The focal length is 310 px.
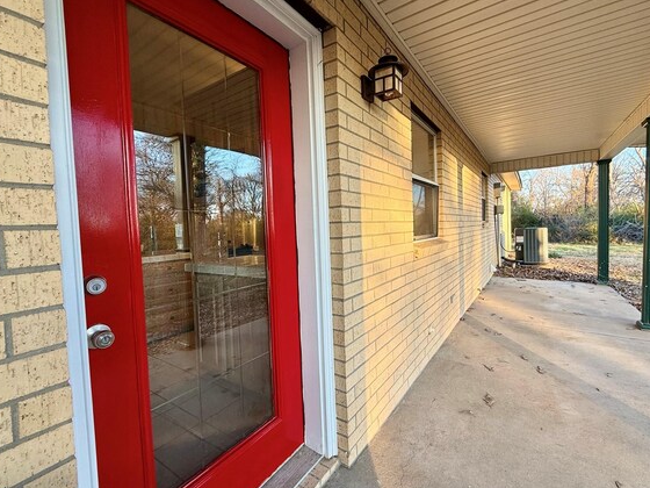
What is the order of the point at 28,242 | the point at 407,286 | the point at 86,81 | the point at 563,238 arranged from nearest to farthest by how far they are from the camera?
the point at 28,242
the point at 86,81
the point at 407,286
the point at 563,238

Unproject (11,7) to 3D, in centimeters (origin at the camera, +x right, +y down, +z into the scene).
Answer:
(-68, -51, 70)

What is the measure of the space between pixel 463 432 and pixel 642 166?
20.6 metres

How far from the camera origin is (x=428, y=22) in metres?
2.10

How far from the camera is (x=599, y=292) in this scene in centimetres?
573

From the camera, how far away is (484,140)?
17.6 feet

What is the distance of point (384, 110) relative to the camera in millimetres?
2151

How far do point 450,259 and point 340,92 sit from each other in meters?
2.98

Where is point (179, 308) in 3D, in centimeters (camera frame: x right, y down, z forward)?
(-59, 26, 130)

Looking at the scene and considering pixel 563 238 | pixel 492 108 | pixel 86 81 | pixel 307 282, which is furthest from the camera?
pixel 563 238

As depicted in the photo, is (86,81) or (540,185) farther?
(540,185)

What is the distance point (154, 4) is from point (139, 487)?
1.71 metres

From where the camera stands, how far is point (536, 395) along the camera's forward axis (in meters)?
2.41

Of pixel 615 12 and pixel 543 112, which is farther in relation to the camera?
pixel 543 112

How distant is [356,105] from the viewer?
182 cm

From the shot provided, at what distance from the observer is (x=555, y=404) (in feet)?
7.50

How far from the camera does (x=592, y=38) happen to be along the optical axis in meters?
2.29

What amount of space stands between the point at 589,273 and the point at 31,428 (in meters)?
10.6

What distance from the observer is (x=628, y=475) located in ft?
5.35

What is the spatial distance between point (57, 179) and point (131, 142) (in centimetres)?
32

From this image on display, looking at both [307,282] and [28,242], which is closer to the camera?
[28,242]

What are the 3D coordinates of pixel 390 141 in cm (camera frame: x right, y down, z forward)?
(48, -75, 224)

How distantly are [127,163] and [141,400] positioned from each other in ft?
2.68
